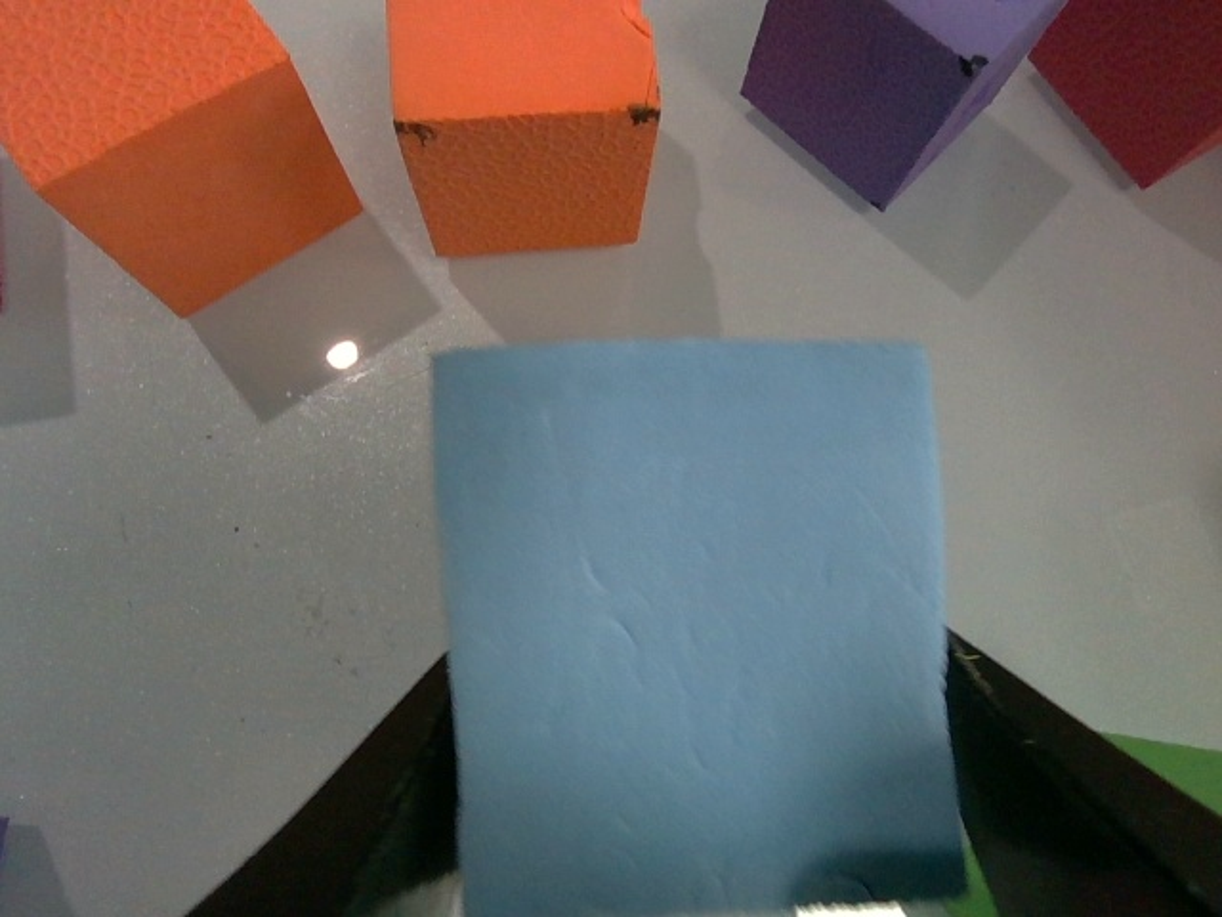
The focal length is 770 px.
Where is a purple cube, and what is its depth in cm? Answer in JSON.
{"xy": [871, 81], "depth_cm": 19.9}
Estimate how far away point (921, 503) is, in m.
0.082
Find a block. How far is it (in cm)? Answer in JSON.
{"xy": [159, 119], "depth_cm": 15.7}
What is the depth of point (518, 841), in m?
0.074
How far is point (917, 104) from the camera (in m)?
0.194
